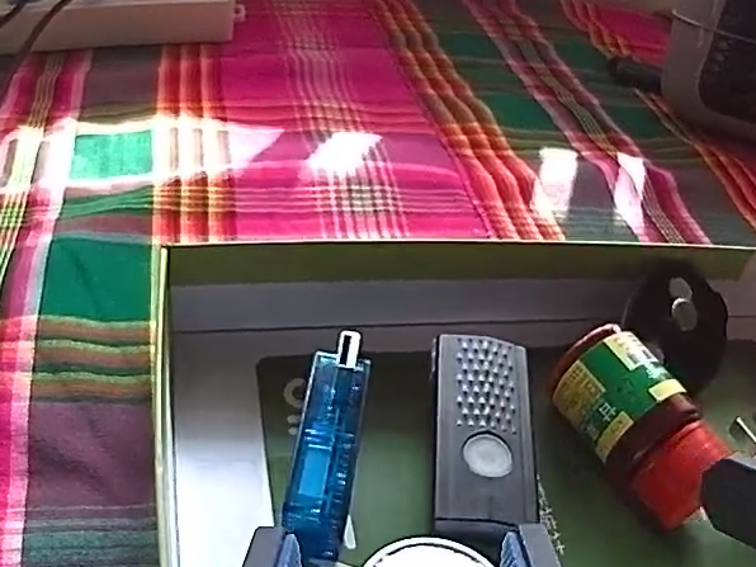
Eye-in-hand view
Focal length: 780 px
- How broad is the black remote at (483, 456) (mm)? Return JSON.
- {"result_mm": 26}
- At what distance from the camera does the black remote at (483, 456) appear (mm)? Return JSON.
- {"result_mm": 195}
